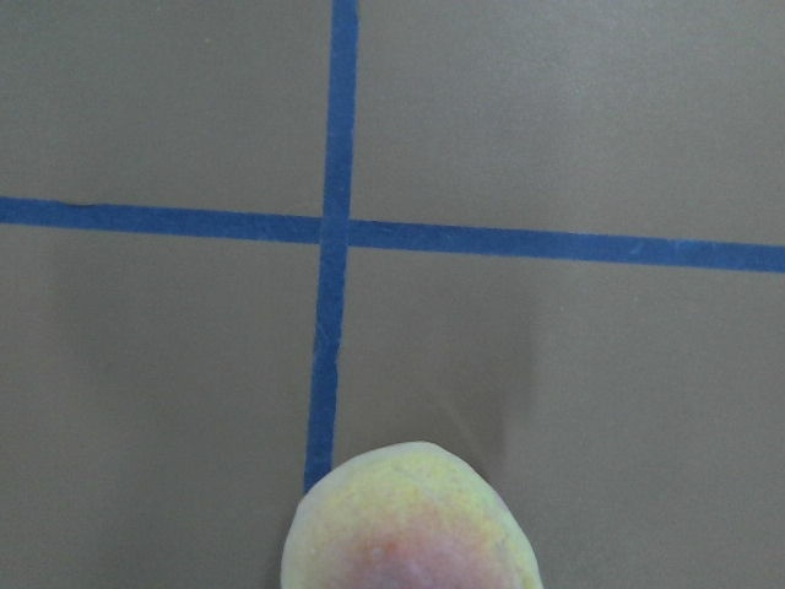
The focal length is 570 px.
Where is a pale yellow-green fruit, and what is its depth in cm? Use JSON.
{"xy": [401, 518], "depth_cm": 14.5}
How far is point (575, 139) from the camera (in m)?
0.205
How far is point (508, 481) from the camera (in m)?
0.203
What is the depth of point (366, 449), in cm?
20.4
